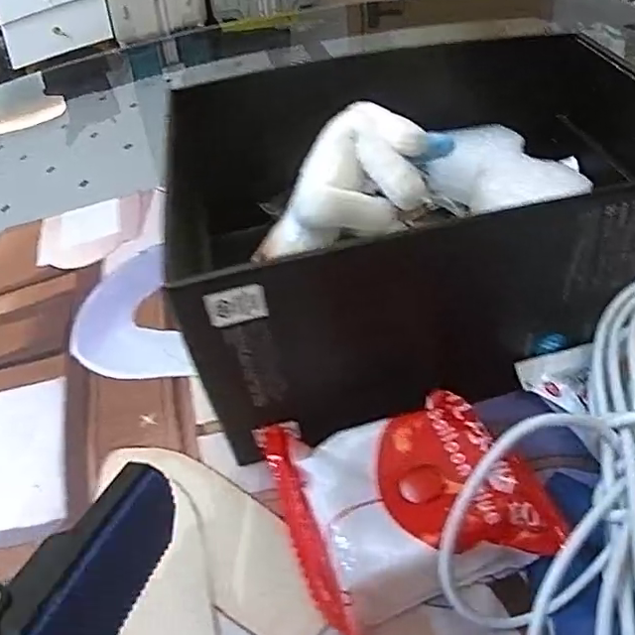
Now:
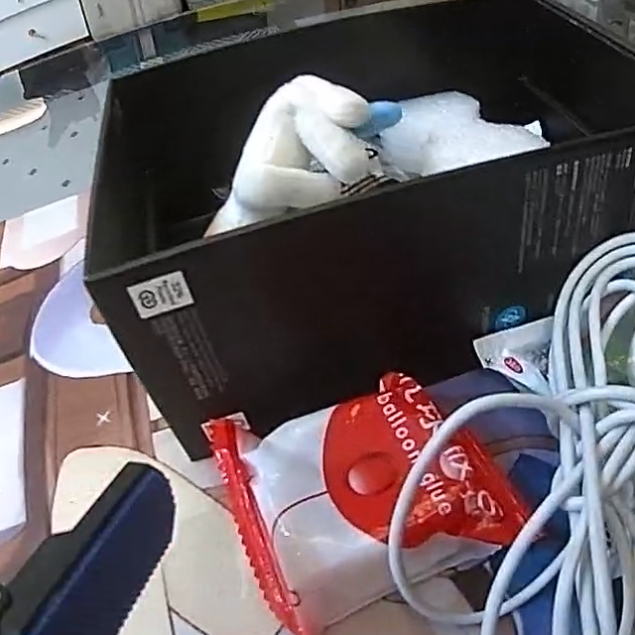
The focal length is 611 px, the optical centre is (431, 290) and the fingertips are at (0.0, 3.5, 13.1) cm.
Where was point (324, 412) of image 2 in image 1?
[377, 424]
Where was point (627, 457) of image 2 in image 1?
out of view
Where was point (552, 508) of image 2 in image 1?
[595, 520]
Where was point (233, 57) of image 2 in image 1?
[291, 78]
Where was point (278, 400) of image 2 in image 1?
[331, 411]
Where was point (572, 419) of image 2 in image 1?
[613, 439]
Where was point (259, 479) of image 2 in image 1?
[314, 486]
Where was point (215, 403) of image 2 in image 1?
[271, 411]
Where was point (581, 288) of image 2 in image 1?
[620, 319]
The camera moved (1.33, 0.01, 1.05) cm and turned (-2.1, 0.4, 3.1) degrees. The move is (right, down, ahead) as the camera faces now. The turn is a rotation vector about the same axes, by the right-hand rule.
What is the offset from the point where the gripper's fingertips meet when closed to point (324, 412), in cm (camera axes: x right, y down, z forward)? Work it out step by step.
Match in image 1: (377, 424)
Lens distortion: small
With the camera's turn undone = (377, 424) rotated by (2.1, -0.4, -3.1) degrees = (380, 404)
Parallax in x = 380 - 324 = 56 px
Pixels from centre = 380 - 431 = -51 px
Depth = (focal length · move right - pixels from centre · move ahead) / parallax = (611 · 1.33 - (-51) · 1.05) / 56 = (812.63 - (-53.55)) / 56 = 866.18 / 56 = 15.5 cm
Right of the camera = (x - centre x) · depth / focal length = (324 - 431) · 15.5 / 611 = -2.7 cm
Down from the camera = (y - centre y) · depth / focal length = (412 - 290) · 15.5 / 611 = 3.1 cm
From the fingertips = (right, down, depth) - fingertips = (-2.7, 3.1, 15.5) - (0.0, 3.5, 13.1) = (-2.7, -0.4, 2.4) cm
Between the fingers? no
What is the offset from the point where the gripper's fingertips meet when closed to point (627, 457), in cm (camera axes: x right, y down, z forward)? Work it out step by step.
Match in image 1: out of view, so can't triangulate
Depth ≈ 11.7 cm
Right of the camera ≈ 4.0 cm
Down from the camera ≈ 3.4 cm
From the fingertips = (right, down, depth) - fingertips = (4.0, 3.4, 11.7) - (0.0, 3.5, 13.1) = (4.0, -0.1, -1.4) cm
Between the fingers? maybe
